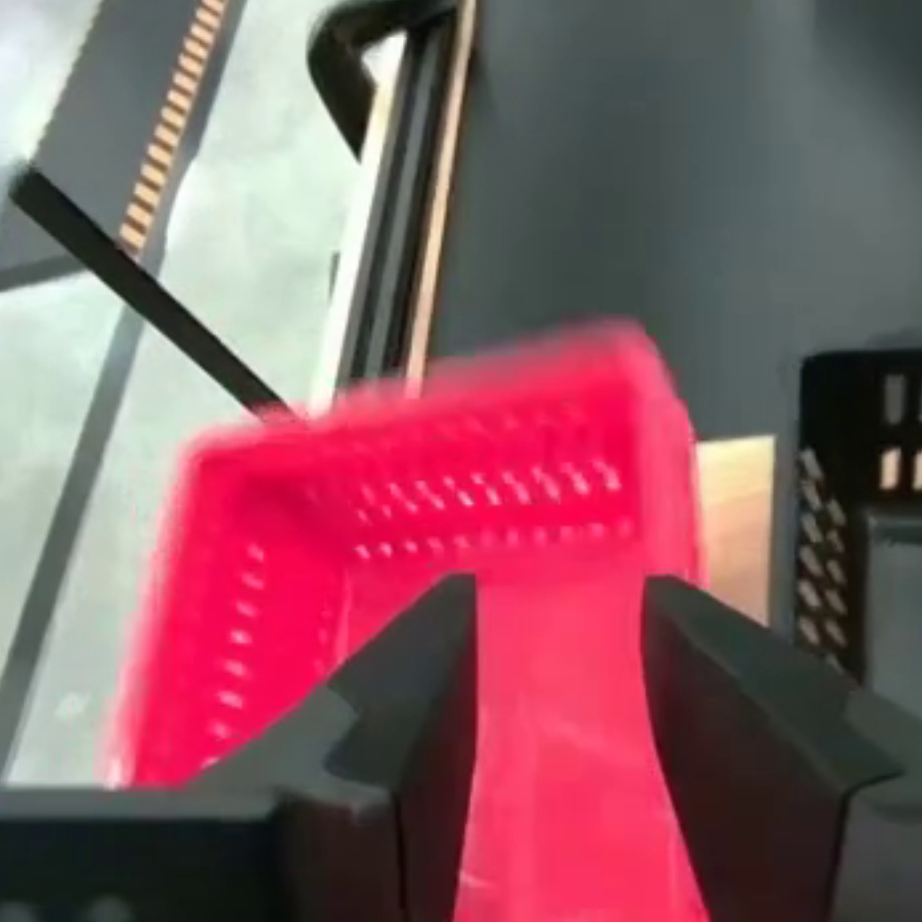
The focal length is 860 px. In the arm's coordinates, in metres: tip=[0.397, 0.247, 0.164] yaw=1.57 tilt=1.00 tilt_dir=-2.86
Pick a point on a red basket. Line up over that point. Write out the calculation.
Red basket: at (423, 506)
Going straight down, the gripper lands at: (753, 824)
Error right in the image ≈ -0.054 m
Error up in the image ≈ 0.062 m
Image right, in the arm's axes = (cos(yaw), sin(yaw)) = (cos(1.57), sin(1.57)) = (0.001, 1.000)
Image up, in the arm's axes = (-sin(yaw), cos(yaw)) = (-1.000, 0.001)
Move = error right × image right + error up × image up = -0.054 × (0.001, 1.000) + 0.062 × (-1.000, 0.001) = (-0.062, -0.054) m
Goal = tip + move = (0.397, 0.247) + (-0.062, -0.054) = (0.335, 0.193) m
Distance to move = √((-0.062)² + (-0.054)²) = 0.082 m
Lined up before moving (within 0.02 m)? 0.082 ≥ 0.02, so no
